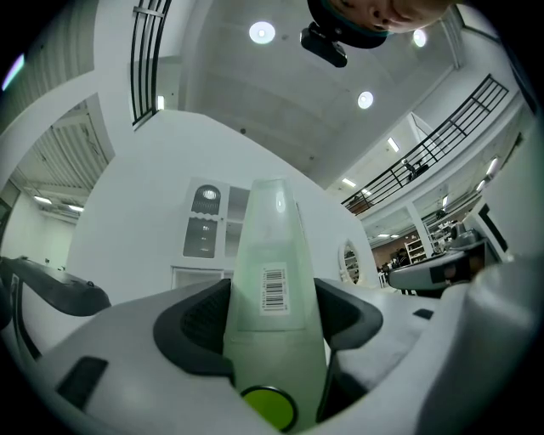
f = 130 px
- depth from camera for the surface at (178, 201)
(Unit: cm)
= 93.3
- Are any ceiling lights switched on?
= Yes, several are on.
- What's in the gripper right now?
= It's holding a tall, pale green translucent object with a white label on it.
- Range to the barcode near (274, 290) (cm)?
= 9.0
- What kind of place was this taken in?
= A large indoor space with white walls, a high ceiling and an upper level with dark railings.
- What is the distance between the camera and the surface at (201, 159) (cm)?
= 127.8
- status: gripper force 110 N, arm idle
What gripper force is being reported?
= The reported gripper force is 110 N.
